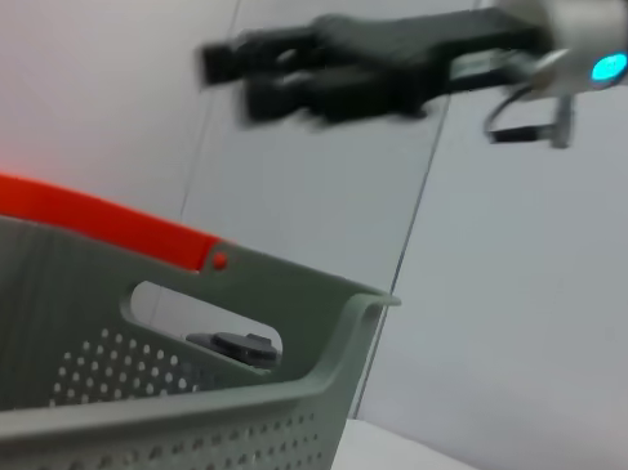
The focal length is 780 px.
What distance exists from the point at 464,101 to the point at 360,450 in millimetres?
411

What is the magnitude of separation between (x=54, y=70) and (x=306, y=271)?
0.652 feet

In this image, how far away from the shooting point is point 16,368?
0.470m

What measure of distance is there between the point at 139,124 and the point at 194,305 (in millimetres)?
164

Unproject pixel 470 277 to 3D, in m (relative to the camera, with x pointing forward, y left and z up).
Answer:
(0.883, -0.176, -0.048)

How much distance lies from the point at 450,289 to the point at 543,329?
0.366 feet

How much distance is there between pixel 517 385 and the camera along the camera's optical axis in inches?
33.40

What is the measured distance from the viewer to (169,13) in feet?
1.769

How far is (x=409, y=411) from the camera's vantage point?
898 mm

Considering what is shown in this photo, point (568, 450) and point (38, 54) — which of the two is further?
point (568, 450)

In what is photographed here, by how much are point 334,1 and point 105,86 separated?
26.1cm

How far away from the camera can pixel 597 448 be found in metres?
0.807

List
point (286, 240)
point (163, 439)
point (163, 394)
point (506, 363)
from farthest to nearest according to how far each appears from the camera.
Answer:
point (506, 363) > point (286, 240) > point (163, 394) > point (163, 439)

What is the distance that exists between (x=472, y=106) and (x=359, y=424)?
0.388 m

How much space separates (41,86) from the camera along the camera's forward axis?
0.472m

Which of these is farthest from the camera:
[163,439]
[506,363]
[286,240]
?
[506,363]

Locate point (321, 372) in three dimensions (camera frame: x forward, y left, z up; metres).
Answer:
(0.308, -0.003, -0.054)

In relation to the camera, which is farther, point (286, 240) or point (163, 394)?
point (286, 240)

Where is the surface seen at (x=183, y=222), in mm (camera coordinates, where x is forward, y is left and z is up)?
(598, 98, 10)

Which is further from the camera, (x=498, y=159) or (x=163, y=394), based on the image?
(x=498, y=159)

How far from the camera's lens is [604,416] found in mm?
807

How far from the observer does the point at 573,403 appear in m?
0.822

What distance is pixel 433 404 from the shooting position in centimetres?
88.7
